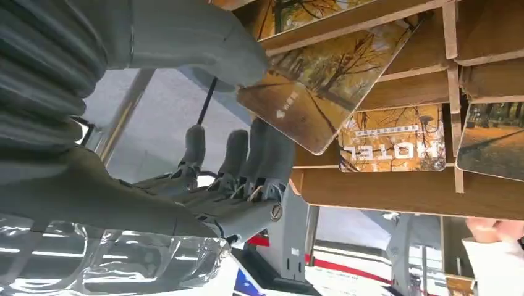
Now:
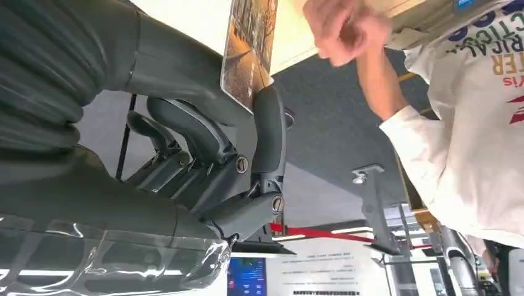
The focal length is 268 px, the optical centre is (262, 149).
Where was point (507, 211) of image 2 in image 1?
out of view
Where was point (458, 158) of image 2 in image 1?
out of view
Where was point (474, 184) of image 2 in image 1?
out of view
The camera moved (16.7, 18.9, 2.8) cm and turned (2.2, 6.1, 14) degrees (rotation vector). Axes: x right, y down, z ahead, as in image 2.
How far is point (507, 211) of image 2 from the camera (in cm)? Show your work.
Match in image 1: out of view, so can't triangulate
Depth ≈ 48.9 cm
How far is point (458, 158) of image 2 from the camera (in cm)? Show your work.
Match in image 1: out of view, so can't triangulate
Depth ≈ 53.6 cm
